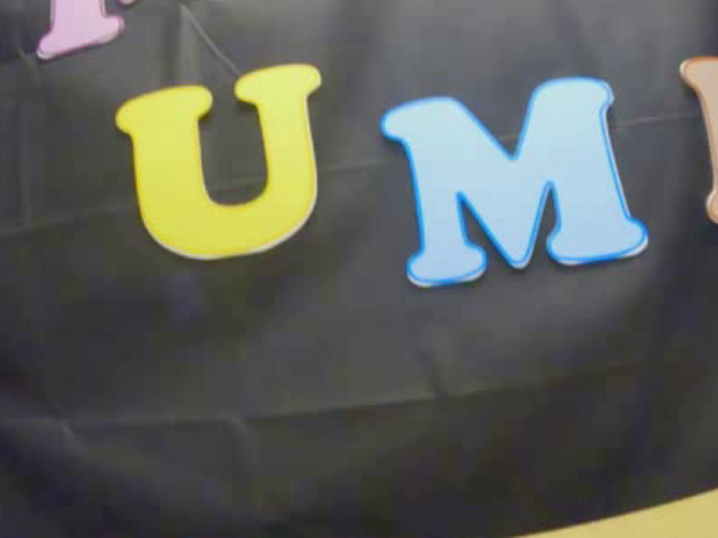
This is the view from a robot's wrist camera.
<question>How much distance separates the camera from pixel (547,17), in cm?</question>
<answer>102.6 cm.</answer>
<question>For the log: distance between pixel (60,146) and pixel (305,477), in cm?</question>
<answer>90.9 cm.</answer>
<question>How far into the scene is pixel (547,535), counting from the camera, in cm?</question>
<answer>61.9 cm.</answer>
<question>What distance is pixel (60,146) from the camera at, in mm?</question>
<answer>1086 mm.</answer>
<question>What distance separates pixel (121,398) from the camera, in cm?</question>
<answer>97.8 cm.</answer>
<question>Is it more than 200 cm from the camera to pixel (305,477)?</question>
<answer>No.</answer>
